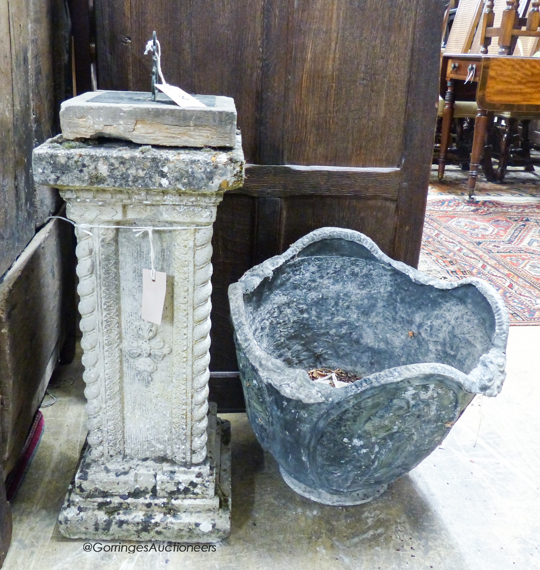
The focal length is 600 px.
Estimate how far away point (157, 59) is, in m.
1.407
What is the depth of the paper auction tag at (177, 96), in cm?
130.6
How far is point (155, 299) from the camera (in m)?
1.349
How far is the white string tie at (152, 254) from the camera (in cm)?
131.1
